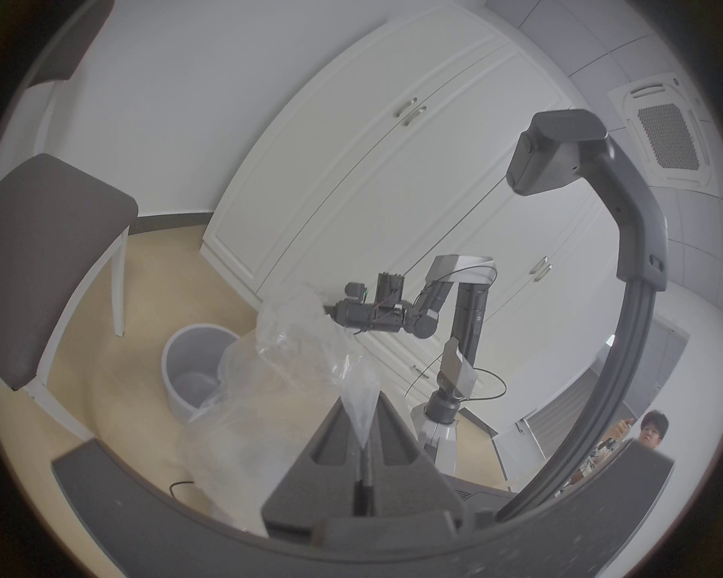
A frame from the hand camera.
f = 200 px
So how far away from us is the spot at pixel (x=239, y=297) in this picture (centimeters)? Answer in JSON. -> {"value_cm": 84.8}
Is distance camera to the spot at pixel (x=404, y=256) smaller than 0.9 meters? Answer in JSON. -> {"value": true}
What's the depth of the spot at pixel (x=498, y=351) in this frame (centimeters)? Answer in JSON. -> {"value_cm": 76.3}
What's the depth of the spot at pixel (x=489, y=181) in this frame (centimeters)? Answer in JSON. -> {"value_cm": 56.3}
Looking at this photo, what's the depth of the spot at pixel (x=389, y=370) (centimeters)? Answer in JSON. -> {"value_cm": 85.5}
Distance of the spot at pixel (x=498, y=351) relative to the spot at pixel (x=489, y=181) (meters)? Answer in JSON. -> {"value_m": 0.721}
